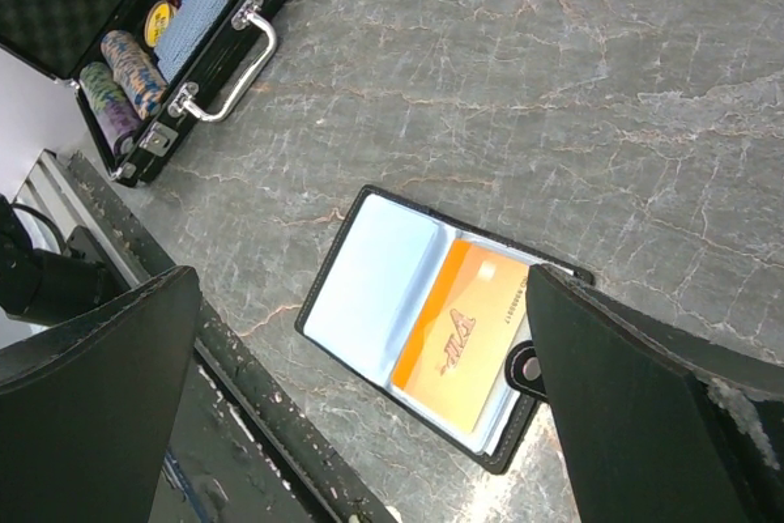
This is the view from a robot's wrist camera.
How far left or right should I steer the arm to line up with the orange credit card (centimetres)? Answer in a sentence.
The off-center distance of the orange credit card from the gripper centerline is 4.2 cm right.
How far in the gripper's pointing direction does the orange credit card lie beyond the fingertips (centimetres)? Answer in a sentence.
The fingertips would draw level with the orange credit card after a forward move of 3.8 cm.
